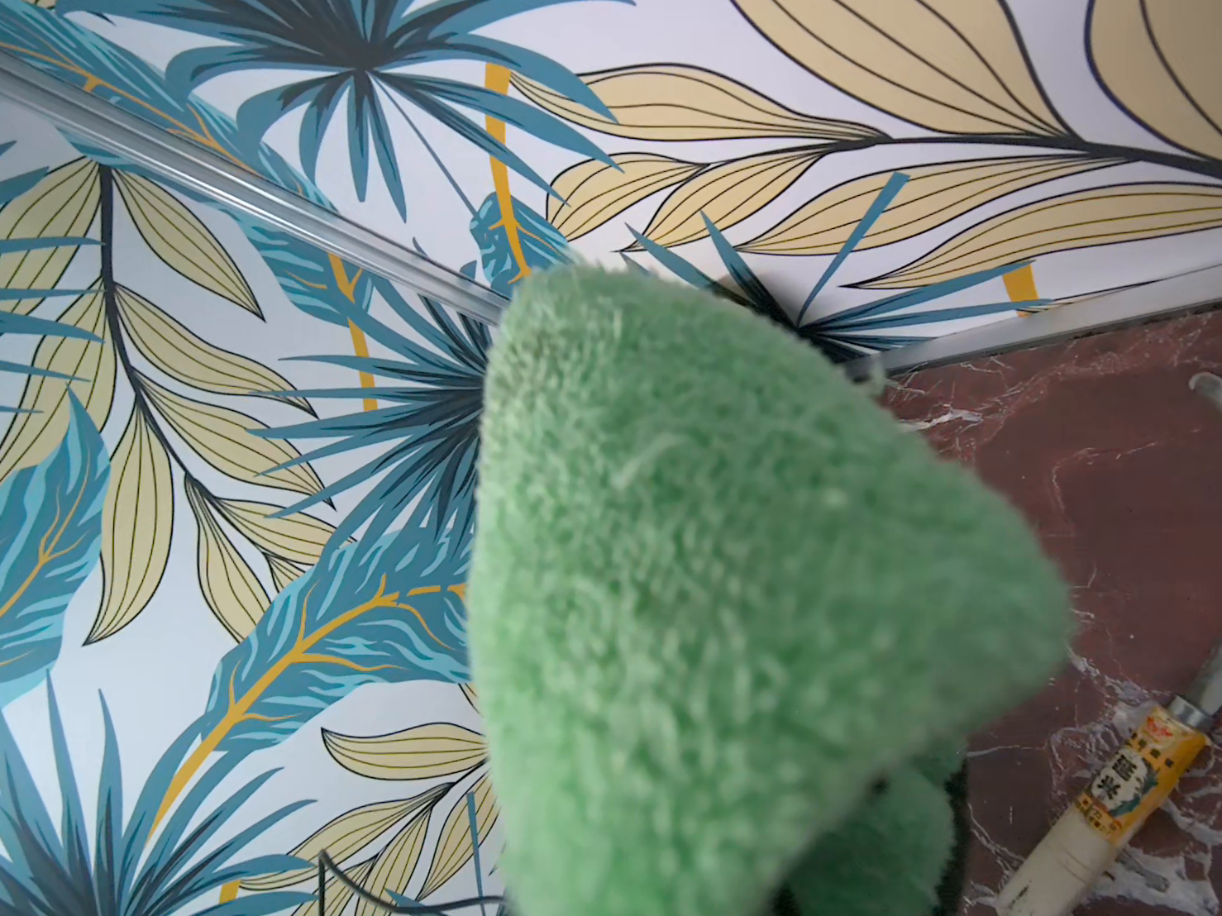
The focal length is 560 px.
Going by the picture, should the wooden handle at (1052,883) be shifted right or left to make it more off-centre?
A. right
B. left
A

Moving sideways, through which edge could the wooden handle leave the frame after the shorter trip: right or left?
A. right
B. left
A

